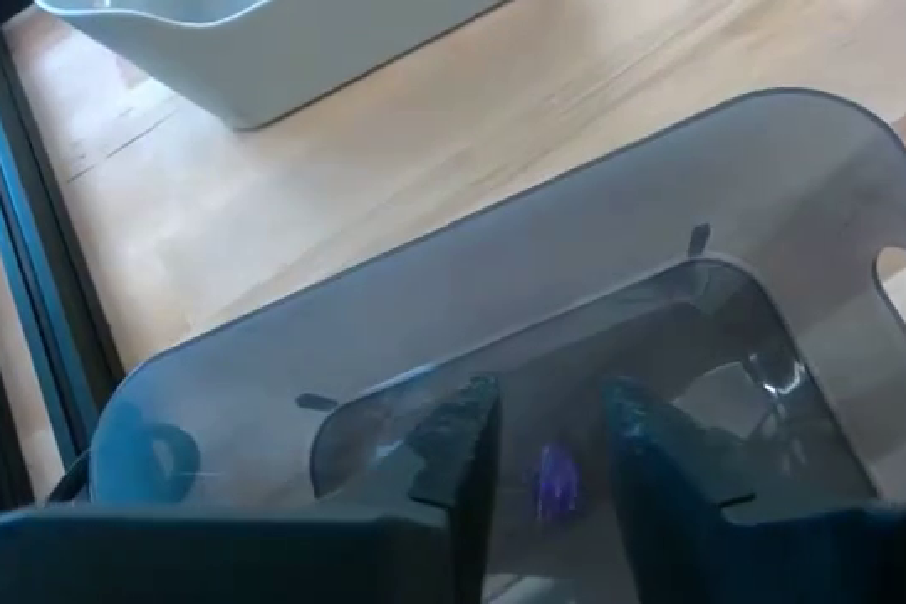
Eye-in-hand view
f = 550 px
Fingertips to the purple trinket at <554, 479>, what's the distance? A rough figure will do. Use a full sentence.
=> The separation between the fingertips and the purple trinket at <554, 479> measures 8 cm.
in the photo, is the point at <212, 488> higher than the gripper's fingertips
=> No.
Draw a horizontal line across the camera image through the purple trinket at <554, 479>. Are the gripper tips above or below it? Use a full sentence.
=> In the camera image, the gripper tips are above the purple trinket at <554, 479>.
